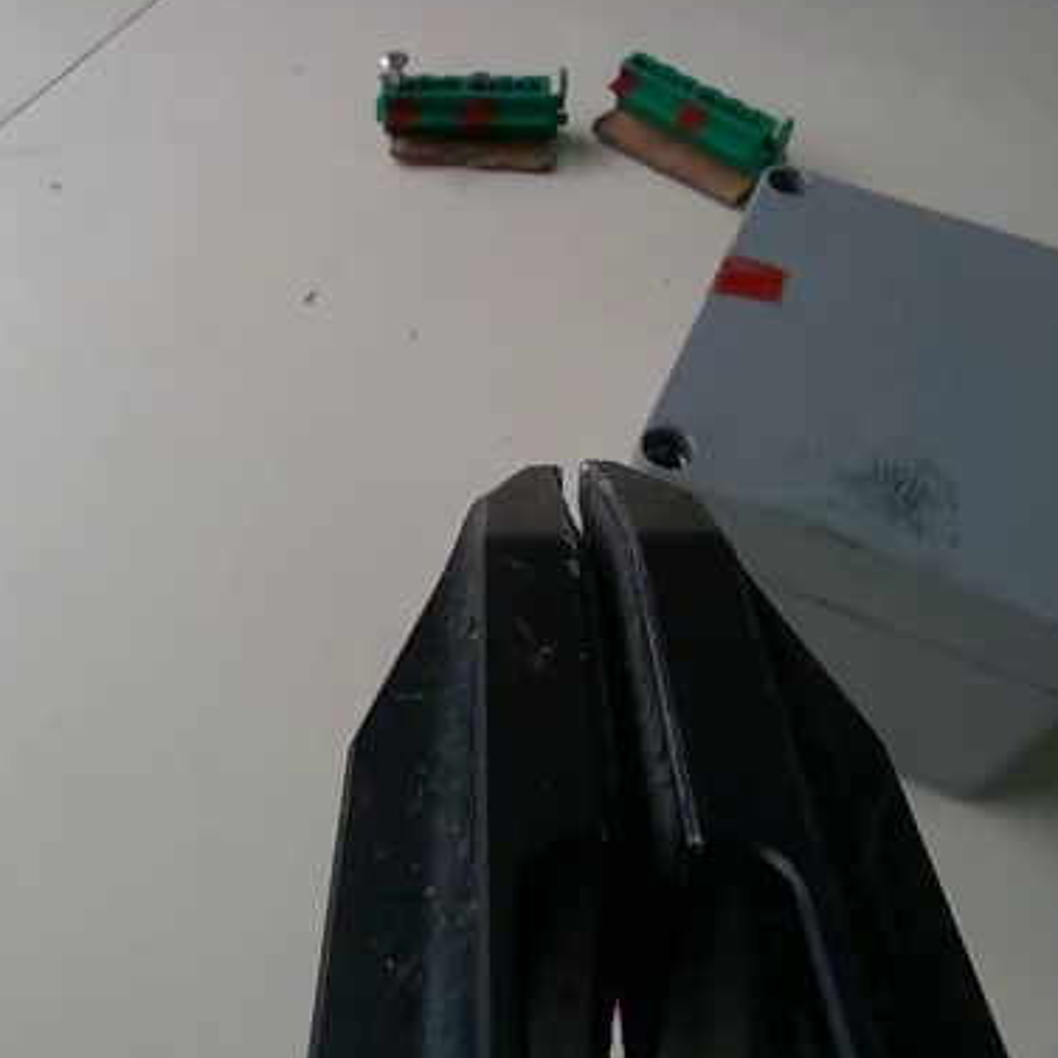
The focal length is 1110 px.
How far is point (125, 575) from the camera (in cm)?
21.3
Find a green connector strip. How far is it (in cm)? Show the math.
Location: (744, 139)
Opposite edges: (618, 78), (787, 155)
Span in the image = √((787 − 618)² + (155 − 78)²) = 186 px
True span ≈ 4.8 cm
Depth = focal length × true span ÷ span in the image = 1110 × 4.8 ÷ 186 = 28.6 cm
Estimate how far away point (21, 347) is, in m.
0.248
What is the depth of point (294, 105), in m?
0.304
